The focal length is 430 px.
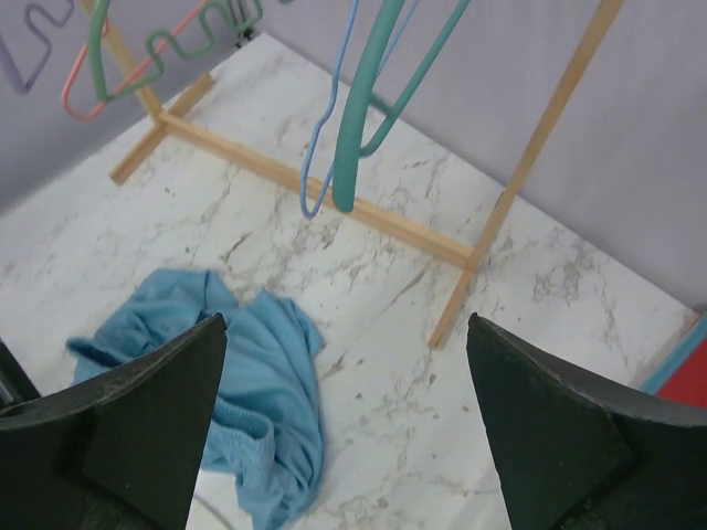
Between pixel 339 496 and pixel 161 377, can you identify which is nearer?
pixel 161 377

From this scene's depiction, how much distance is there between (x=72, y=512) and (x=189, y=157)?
2.510ft

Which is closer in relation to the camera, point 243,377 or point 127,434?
point 127,434

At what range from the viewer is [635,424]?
0.061m

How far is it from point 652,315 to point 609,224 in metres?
0.139

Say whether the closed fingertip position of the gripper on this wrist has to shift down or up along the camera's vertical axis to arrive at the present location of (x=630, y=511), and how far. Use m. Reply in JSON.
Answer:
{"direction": "down", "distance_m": 0.018}

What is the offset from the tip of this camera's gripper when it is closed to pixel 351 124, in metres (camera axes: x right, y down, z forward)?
(0.002, -0.096, 0.081)

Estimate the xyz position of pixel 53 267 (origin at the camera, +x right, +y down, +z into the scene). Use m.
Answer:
(-0.473, 0.003, 0.679)

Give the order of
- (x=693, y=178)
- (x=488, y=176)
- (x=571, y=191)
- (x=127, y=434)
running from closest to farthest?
(x=127, y=434) → (x=693, y=178) → (x=571, y=191) → (x=488, y=176)

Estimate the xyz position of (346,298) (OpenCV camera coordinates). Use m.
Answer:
(-0.008, 0.048, 0.631)

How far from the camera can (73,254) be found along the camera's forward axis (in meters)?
0.687

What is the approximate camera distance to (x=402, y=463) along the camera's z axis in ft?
1.756

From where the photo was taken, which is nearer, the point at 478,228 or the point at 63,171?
the point at 478,228

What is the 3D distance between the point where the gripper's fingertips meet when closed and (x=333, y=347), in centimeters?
46.2

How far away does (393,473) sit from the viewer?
1.742ft

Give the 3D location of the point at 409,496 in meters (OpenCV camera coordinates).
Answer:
(0.070, 0.279, 0.520)

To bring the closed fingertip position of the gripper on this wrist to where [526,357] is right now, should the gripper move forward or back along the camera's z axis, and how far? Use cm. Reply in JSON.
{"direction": "back", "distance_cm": 4.6}

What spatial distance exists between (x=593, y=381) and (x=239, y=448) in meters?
0.458

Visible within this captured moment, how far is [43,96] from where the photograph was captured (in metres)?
0.722

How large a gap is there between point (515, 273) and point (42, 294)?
719mm

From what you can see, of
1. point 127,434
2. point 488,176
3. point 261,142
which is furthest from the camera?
point 261,142

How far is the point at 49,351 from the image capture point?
621 millimetres

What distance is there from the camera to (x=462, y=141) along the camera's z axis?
70.5cm

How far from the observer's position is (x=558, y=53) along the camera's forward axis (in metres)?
0.489

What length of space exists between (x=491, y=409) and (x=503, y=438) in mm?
11

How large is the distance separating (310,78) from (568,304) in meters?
0.603

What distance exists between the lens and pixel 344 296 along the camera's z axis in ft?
2.076
